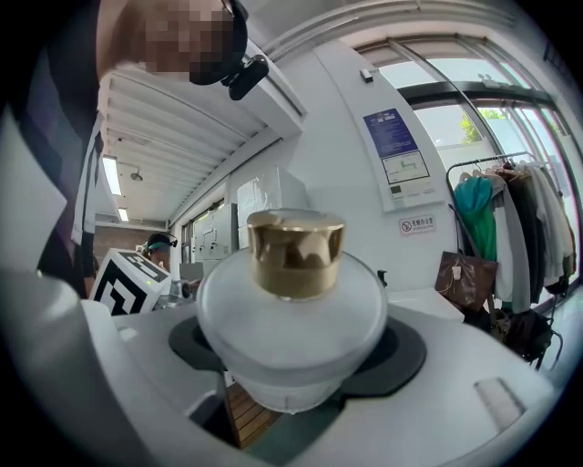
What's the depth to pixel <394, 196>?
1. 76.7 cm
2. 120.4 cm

1.

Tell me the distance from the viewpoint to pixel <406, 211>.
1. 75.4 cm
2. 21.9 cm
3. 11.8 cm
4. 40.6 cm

1.

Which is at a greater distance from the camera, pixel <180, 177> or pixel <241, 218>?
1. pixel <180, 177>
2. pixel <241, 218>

1.

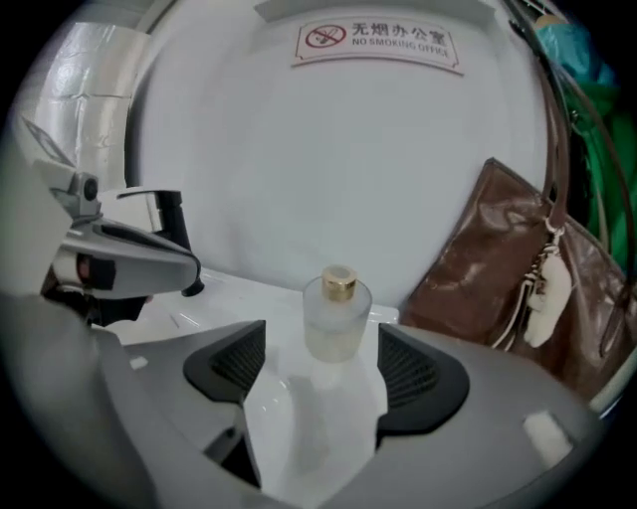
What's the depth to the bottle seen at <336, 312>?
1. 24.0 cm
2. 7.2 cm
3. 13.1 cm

3.

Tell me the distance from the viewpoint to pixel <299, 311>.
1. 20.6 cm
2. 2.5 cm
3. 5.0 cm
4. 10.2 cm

1.

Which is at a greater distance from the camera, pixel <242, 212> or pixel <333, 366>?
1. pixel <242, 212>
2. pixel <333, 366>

1.

